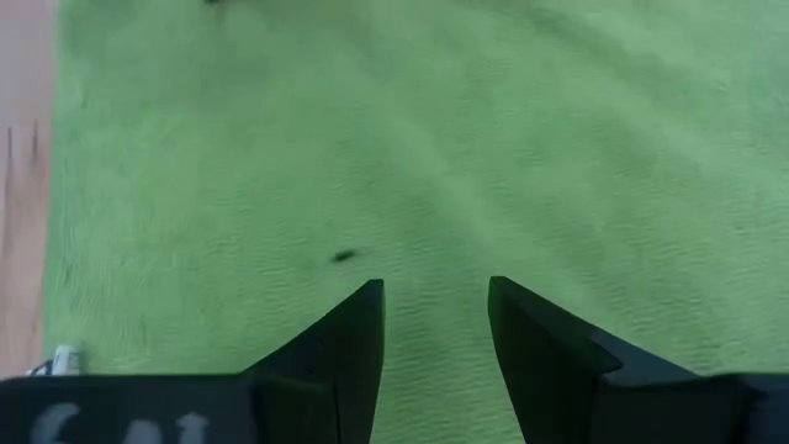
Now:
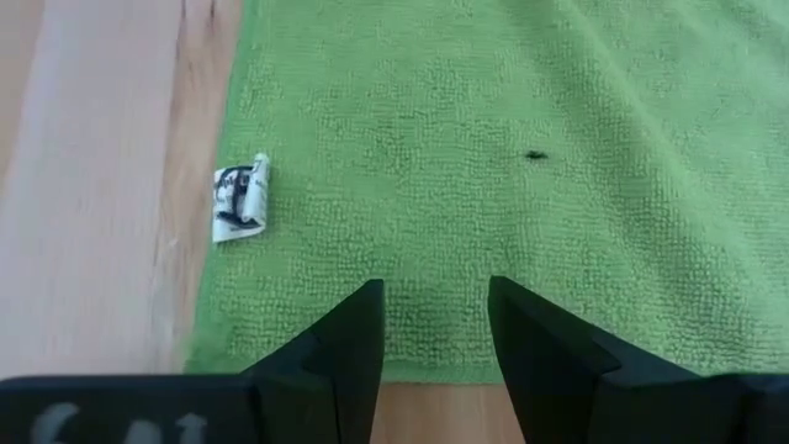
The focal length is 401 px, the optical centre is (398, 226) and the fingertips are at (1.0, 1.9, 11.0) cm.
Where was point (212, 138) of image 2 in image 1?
[40, 274]
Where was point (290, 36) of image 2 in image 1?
[112, 167]
